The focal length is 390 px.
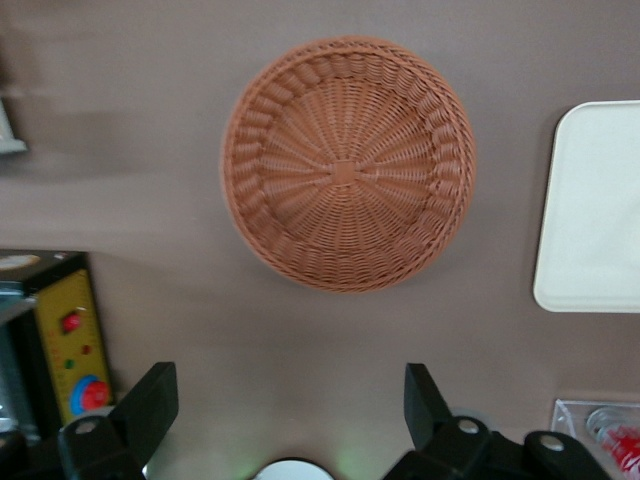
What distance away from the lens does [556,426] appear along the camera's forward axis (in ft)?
1.90

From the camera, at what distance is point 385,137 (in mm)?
472

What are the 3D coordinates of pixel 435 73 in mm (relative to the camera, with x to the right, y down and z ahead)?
(118, -179, 403)

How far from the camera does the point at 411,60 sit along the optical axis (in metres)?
0.40

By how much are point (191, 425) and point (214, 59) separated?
1.862 ft

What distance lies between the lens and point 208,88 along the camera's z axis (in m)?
0.49

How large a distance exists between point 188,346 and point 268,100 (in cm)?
39.0

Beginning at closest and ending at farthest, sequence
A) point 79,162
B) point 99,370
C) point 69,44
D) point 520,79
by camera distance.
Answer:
point 520,79, point 69,44, point 79,162, point 99,370

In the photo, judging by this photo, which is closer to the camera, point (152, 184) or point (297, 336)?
point (152, 184)

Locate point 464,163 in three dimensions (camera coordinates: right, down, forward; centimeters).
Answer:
(15.7, -9.1, 42.9)

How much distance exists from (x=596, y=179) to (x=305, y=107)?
0.37 m

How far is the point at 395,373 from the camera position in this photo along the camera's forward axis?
583 millimetres

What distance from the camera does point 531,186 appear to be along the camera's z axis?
0.48 metres

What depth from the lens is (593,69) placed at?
44.0 cm

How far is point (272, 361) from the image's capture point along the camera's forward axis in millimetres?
597

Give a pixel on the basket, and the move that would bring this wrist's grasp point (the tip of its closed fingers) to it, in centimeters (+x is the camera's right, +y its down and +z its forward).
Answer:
(348, 164), offset (4.4, -15.4, 32.3)

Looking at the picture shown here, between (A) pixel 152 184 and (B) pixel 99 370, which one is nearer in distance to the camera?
(A) pixel 152 184

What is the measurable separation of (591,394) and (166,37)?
757mm

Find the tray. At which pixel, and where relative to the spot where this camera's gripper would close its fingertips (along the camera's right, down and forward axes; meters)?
(593,210), offset (0.353, -0.096, 0.321)
